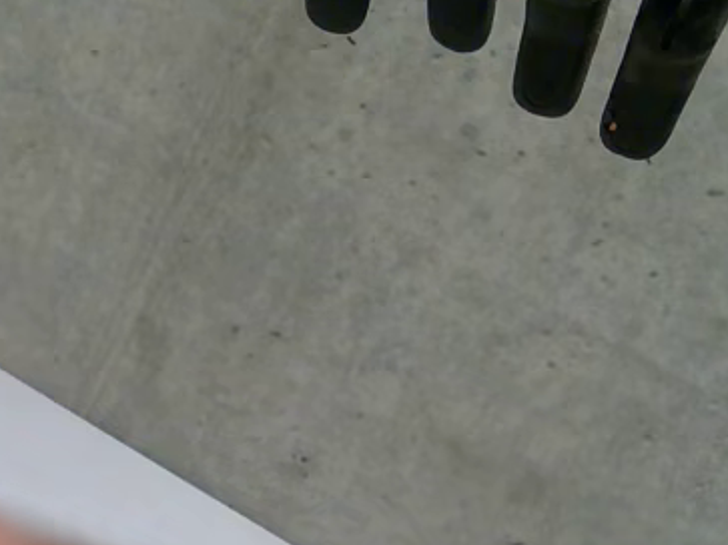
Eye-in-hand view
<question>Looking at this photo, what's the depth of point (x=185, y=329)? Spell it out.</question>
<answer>seventy-three centimetres</answer>
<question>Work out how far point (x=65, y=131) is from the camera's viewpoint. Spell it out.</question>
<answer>seventy-four centimetres</answer>
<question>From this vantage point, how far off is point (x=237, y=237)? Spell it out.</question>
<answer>seventy-two centimetres</answer>
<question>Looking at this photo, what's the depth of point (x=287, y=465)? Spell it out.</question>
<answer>seventy-two centimetres</answer>
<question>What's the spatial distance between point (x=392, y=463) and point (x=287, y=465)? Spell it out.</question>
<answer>ten centimetres</answer>
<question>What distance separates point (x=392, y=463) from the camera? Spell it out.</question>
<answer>seventy-one centimetres</answer>
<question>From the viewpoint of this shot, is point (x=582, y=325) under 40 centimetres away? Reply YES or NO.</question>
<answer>NO</answer>
